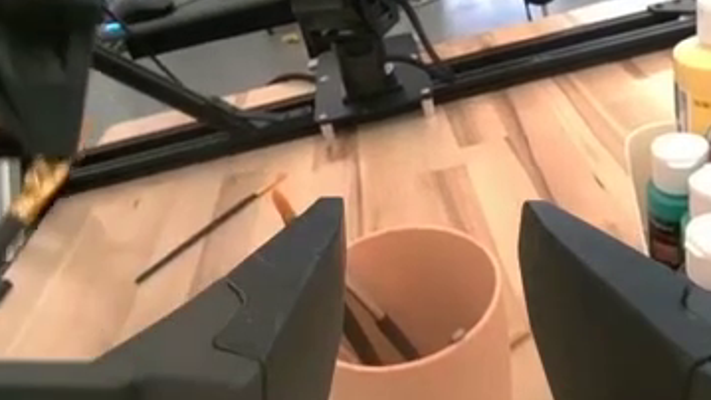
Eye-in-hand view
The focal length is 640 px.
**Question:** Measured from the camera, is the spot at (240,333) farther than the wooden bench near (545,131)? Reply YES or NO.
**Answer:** NO.

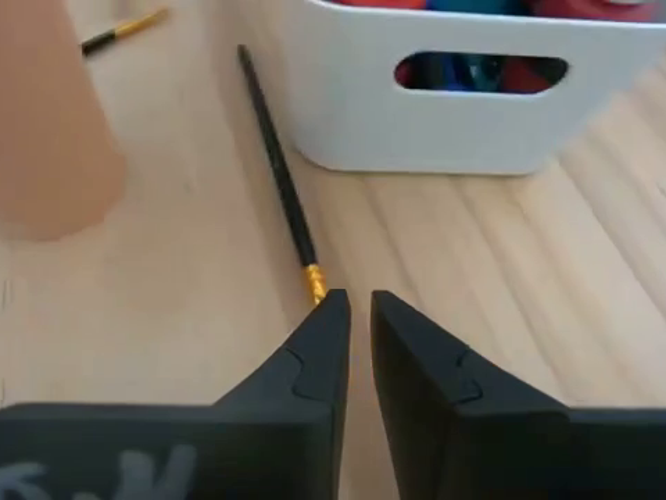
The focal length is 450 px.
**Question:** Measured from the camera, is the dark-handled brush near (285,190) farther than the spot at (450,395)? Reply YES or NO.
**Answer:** YES.

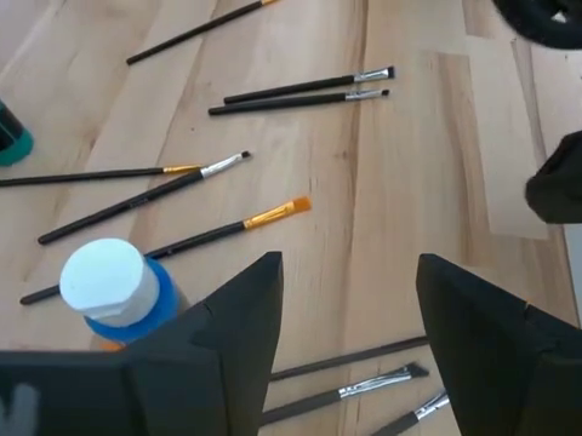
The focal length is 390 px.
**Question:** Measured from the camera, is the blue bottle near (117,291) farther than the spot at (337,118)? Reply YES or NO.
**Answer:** NO.

